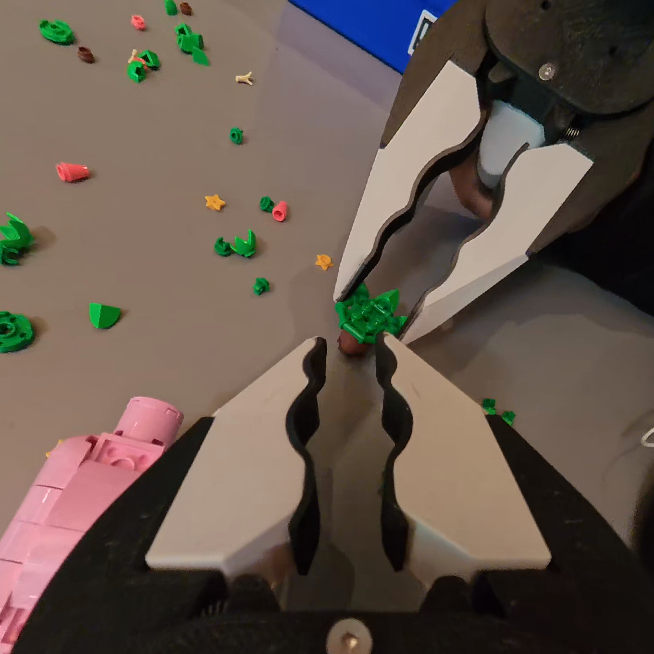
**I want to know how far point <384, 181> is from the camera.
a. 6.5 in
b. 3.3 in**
a

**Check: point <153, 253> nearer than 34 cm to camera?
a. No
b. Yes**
b

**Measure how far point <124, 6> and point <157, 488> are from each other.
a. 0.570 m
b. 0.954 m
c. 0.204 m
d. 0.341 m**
d

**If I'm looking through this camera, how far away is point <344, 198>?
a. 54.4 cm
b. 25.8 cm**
b

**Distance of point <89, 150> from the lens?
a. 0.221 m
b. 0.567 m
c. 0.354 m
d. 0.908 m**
a

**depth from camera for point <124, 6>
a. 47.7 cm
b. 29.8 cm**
b

